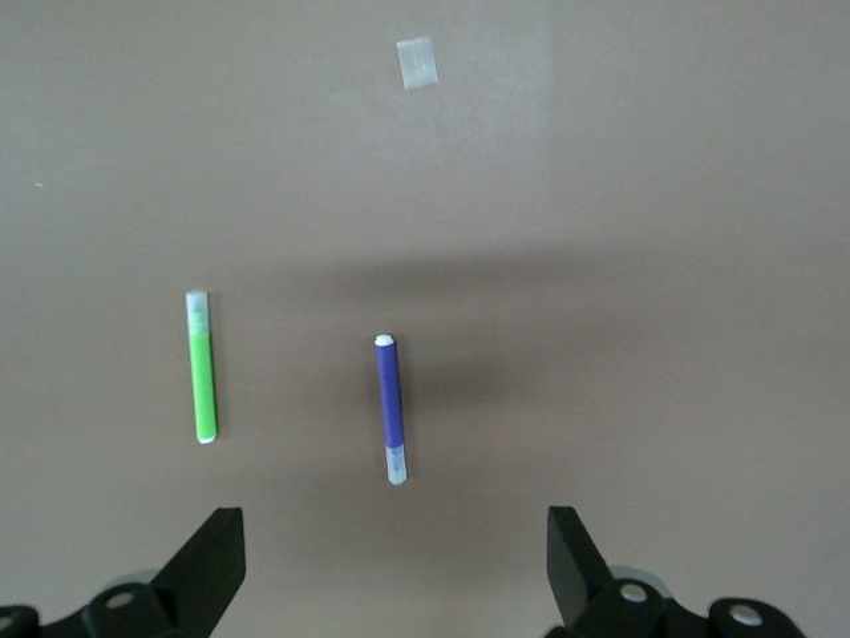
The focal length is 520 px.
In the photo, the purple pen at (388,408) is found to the left of the gripper.
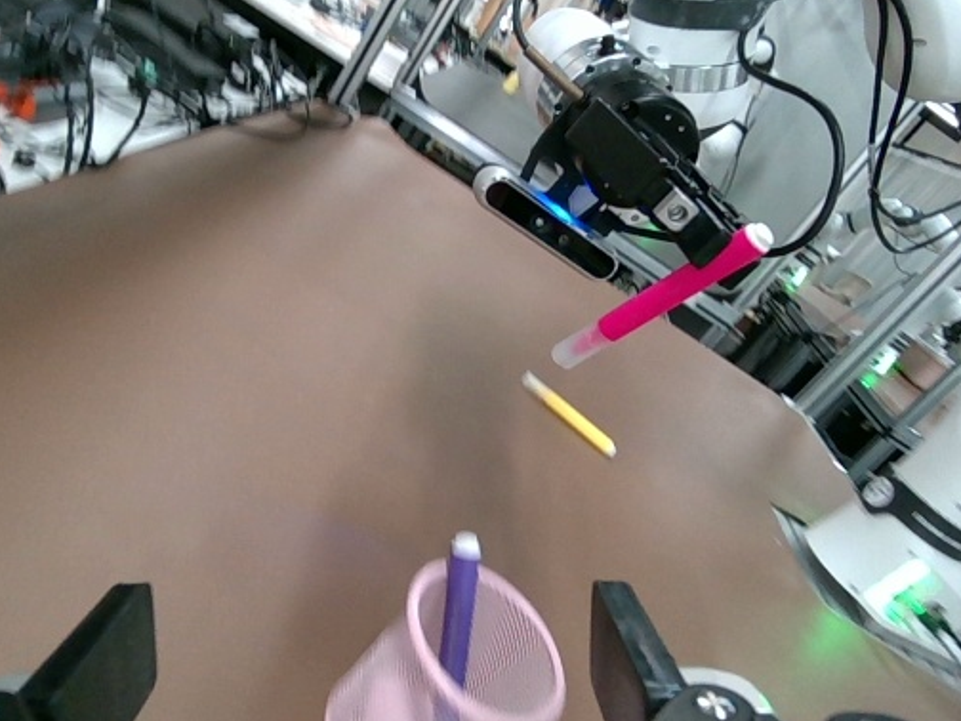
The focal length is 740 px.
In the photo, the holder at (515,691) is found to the right of the gripper.
